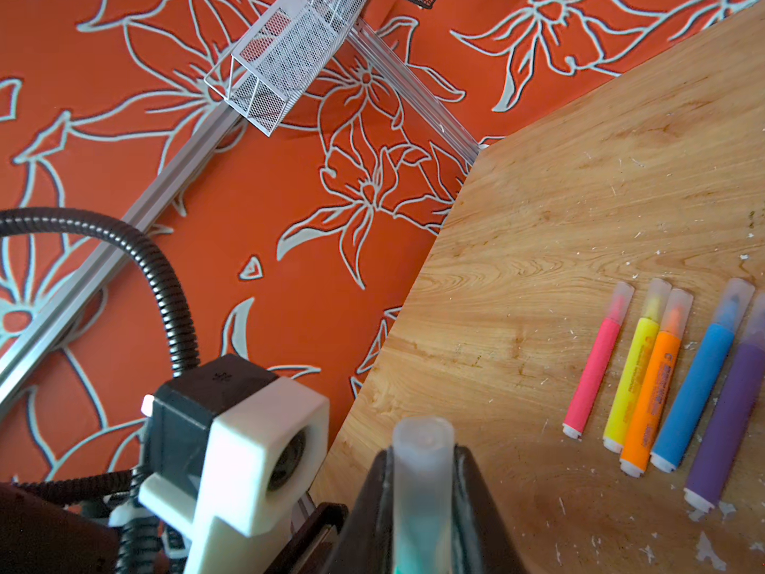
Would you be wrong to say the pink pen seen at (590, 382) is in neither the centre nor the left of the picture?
no
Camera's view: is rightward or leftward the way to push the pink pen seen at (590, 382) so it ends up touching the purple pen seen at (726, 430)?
rightward
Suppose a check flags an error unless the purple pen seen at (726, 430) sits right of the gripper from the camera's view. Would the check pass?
yes
